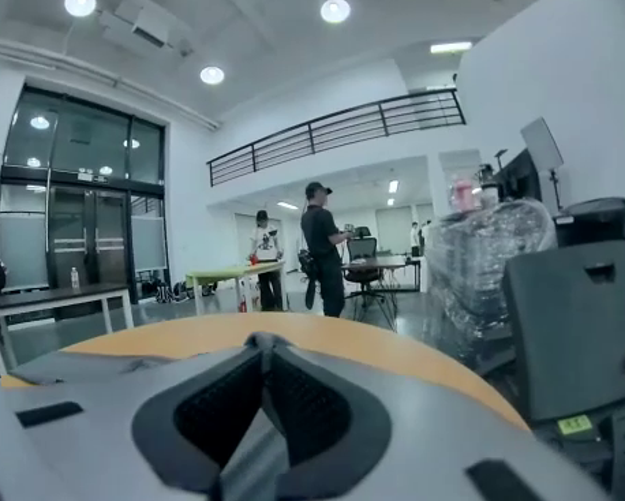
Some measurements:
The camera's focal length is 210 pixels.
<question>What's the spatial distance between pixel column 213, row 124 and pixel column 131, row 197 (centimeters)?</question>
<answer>It comes to 314.6 centimeters.</answer>
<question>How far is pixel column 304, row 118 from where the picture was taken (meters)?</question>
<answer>Depth: 4.185 meters.</answer>
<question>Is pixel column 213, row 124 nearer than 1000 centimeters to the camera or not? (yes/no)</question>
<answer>Yes</answer>
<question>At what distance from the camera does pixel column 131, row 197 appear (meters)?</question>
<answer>It's roughly 3.344 meters from the lens.</answer>
